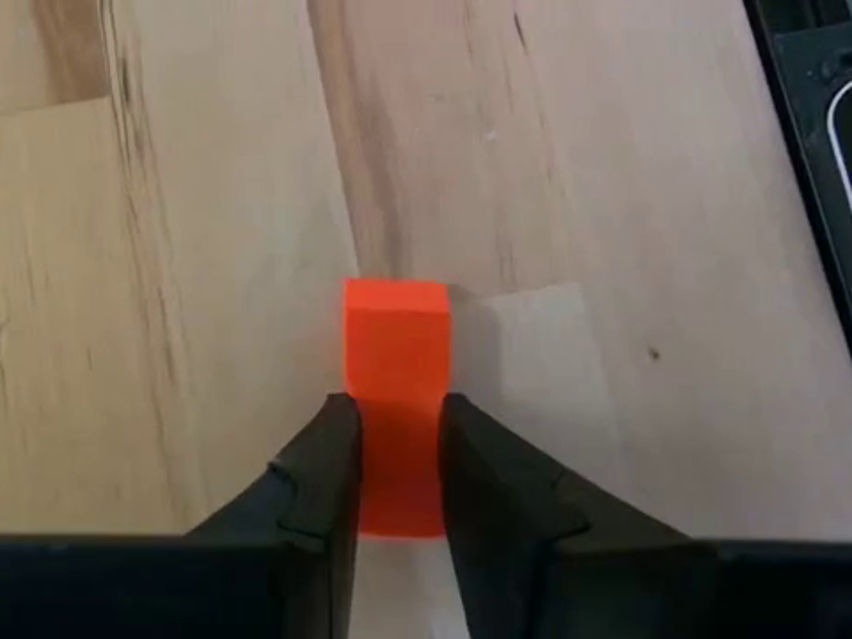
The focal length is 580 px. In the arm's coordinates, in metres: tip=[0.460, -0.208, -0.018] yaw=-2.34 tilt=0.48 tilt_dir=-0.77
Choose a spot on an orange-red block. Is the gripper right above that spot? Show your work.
Orange-red block: at (394, 347)
Going straight down, the gripper lands at: (408, 424)
Gap right in the image ≈ -0.004 m
Gap up in the image ≈ 0.013 m
Image right, in the arm's axes = (cos(yaw), sin(yaw)) = (cos(-2.34), sin(-2.34)) = (-0.696, -0.718)
Image up, in the arm's axes = (-sin(yaw), cos(yaw)) = (0.718, -0.696)
Move = gap right * image right + gap up * image up = -0.004 * (-0.696, -0.718) + 0.013 * (0.718, -0.696) = (0.012, -0.006) m
Target = tip + move = (0.460, -0.208) + (0.012, -0.006) = (0.472, -0.214) m
Distance to move = sqrt(0.012^2 + (-0.006)^2) = 0.013 m
Lined up (within 0.02 m)? 0.013 < 0.02, so yes
